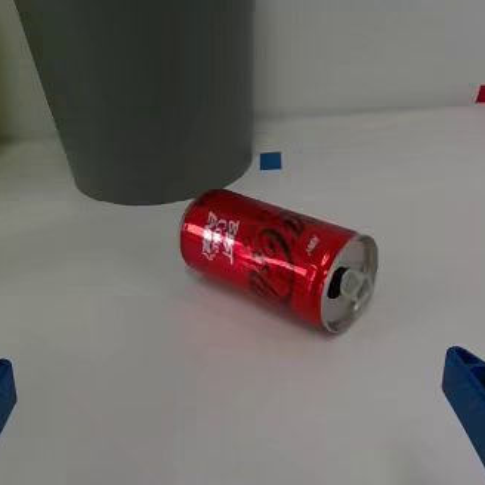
(1) From the point of view of a person staring straight into this camera, is the gray bin at <136, 18> toward their left or right?
Solution: Right
(2) Hit the gray bin at <136, 18> sideways toward the nearest side edge of the frame. Which way is that, right or left?
Solution: Left
